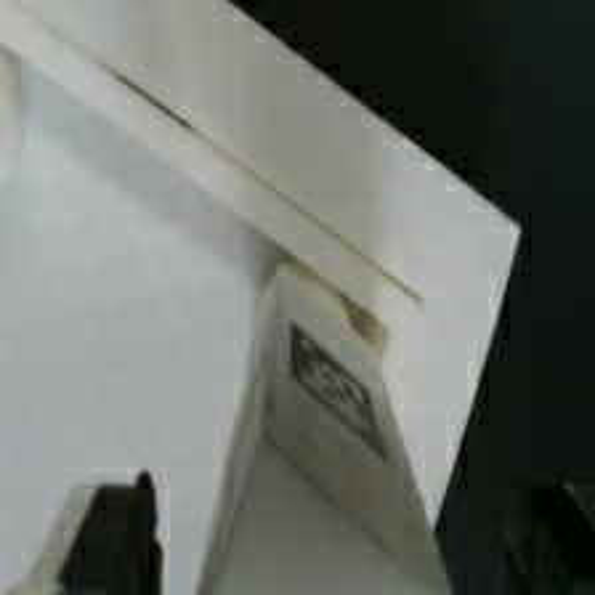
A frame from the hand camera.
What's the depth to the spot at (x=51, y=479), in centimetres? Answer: 15.1 centimetres
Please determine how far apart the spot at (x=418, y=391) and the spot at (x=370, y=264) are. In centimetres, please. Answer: 2.6 centimetres
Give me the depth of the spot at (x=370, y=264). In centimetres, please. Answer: 11.7 centimetres
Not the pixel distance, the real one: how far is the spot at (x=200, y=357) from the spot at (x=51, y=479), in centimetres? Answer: 6.0 centimetres
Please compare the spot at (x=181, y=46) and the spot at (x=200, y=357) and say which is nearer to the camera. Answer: the spot at (x=181, y=46)
